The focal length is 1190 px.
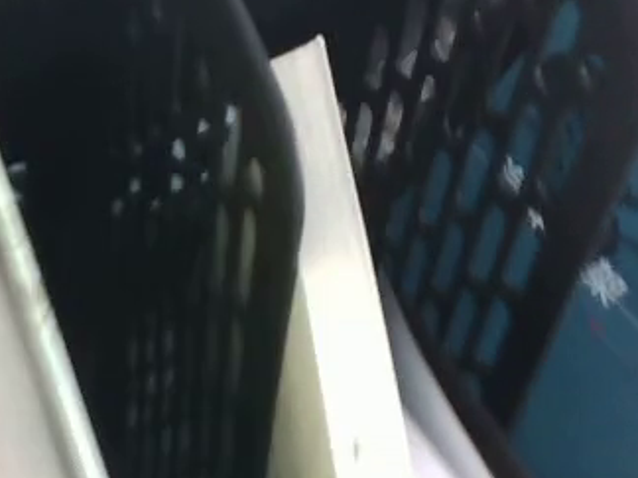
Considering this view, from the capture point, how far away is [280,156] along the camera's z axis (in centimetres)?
24.3

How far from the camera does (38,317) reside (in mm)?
209

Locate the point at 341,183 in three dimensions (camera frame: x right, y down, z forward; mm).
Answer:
(5, -12, 253)

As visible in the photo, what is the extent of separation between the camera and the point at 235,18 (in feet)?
0.84

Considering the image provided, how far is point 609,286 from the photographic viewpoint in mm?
390

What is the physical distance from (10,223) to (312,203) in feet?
0.22

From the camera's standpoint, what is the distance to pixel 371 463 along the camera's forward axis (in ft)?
0.79

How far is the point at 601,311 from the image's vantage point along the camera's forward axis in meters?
0.40

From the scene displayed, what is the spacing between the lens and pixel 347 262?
9.78 inches

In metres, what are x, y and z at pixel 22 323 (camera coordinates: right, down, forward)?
(-0.053, 0.015, 0.208)

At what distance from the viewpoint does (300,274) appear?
24.6cm
